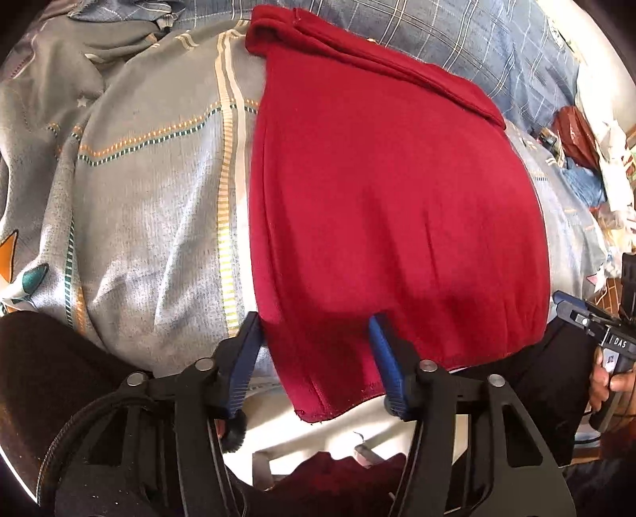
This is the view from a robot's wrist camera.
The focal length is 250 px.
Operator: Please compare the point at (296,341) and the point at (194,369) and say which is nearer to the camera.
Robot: The point at (194,369)
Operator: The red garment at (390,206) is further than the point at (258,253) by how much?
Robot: ~0.035 m
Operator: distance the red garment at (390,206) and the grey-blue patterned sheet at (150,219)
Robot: ~0.152 m
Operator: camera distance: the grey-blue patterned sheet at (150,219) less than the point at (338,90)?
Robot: Yes
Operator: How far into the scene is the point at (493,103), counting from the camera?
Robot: ~0.281 m
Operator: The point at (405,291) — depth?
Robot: ~0.142 m
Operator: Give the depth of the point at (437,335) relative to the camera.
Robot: ~0.140 m
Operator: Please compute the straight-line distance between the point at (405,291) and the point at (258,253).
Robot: ~0.089 m
